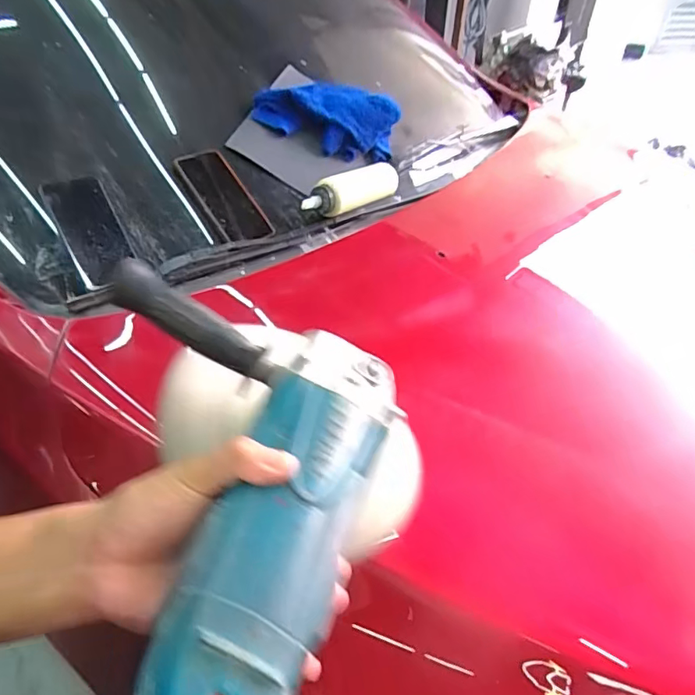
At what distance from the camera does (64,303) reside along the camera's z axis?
0.601 metres

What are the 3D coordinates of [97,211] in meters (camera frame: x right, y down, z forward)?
(-0.327, -0.174, 0.655)

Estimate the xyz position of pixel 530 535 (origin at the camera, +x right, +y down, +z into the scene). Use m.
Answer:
(0.176, 0.185, 0.507)

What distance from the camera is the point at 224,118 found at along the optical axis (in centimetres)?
107.2

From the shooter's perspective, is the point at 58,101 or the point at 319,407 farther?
the point at 58,101

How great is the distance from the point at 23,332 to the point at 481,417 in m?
0.540

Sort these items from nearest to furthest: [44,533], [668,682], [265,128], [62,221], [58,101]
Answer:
[44,533]
[668,682]
[62,221]
[58,101]
[265,128]

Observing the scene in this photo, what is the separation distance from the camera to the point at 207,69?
0.968m

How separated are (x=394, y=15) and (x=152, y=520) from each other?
259.2 cm

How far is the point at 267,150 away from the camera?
2.862 feet

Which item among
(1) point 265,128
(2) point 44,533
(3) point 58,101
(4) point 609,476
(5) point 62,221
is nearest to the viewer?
(2) point 44,533

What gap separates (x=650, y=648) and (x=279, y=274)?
543mm

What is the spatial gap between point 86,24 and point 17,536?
1852 millimetres

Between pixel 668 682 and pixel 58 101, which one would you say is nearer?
pixel 668 682

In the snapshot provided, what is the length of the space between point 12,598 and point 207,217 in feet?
1.865

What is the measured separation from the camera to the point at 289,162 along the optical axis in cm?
88.6

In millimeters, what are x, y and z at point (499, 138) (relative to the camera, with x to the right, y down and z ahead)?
(339, -470, 1257)

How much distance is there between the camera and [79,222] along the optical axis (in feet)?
2.096

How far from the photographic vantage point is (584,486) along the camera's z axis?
526 mm

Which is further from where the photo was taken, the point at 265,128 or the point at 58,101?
the point at 265,128

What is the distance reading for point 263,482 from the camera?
0.273 m

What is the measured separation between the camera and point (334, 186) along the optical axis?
0.779 metres

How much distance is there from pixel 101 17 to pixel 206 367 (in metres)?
1.679
